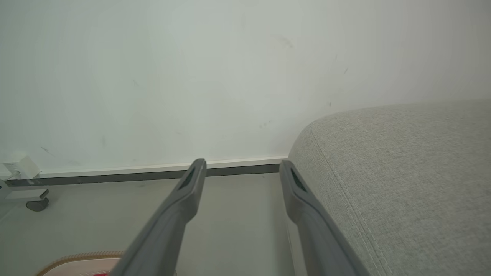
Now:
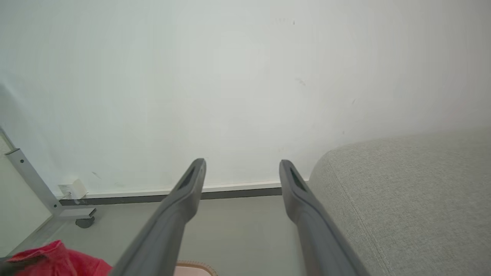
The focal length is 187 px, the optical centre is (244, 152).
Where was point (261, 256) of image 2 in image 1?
[234, 240]
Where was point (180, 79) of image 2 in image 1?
[134, 29]
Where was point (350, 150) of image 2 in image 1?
[338, 118]
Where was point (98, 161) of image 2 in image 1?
[46, 135]
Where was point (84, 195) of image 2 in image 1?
[37, 175]
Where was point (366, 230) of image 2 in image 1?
[359, 221]
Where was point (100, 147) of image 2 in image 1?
[46, 117]
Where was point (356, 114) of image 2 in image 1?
[345, 82]
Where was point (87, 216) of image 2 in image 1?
[38, 198]
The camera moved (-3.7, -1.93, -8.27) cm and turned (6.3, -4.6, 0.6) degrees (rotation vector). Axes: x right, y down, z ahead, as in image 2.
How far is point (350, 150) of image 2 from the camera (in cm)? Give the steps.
In image 1: (338, 118)
Lens distortion: small
With the camera's turn undone = (338, 118) rotated by (-6.3, 4.6, -0.6) degrees = (356, 137)
Disparity in y = 137 - 150 = -13 px
Pixels from centre = 137 - 152 = -15 px
Depth = (focal length * move down - pixels from centre * move ahead) / disparity = (187 * (-1.93) - (-15) * (-8.27)) / (-13) = (-360.91 - 124.05) / (-13) = -484.96 / (-13) = 37.3 cm
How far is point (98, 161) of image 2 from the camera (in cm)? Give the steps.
In image 1: (46, 135)
Lens distortion: too large to triangulate
Depth by eye ~ 78.7 cm
